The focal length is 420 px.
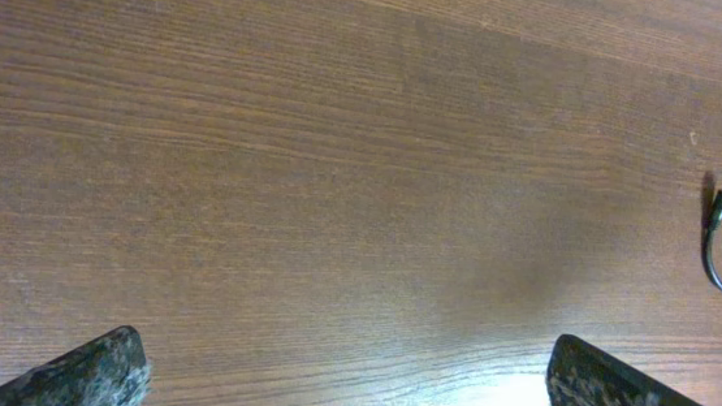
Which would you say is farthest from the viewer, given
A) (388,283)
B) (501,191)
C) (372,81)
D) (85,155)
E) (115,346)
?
(501,191)

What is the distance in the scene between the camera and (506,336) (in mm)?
337

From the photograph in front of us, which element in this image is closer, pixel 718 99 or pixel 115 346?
pixel 115 346

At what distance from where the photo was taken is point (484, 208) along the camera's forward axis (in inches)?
12.46

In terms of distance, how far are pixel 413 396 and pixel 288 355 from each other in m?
0.104

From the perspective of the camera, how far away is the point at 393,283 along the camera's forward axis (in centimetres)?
29.9

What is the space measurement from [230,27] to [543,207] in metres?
0.260

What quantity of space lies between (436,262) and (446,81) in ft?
0.421

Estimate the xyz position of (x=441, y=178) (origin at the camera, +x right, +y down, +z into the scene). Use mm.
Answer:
(57, -17, 302)

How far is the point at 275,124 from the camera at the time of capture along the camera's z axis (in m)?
0.260

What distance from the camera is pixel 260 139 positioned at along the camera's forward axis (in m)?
0.259

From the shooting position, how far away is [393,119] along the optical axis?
0.285 m

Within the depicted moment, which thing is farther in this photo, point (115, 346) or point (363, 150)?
point (363, 150)

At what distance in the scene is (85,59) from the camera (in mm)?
224

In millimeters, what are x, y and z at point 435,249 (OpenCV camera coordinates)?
(54, 33, 307)

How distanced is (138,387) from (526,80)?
0.312 metres

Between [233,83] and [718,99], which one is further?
[718,99]

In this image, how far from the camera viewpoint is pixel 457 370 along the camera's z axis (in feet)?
1.067

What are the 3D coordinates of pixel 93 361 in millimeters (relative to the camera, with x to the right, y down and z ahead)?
(-48, 29, 75)

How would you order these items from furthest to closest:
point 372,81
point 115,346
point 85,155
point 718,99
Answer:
point 718,99, point 372,81, point 85,155, point 115,346

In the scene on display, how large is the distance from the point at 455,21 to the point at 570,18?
0.329 ft

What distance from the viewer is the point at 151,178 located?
0.791ft

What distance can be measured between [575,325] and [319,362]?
0.224 m
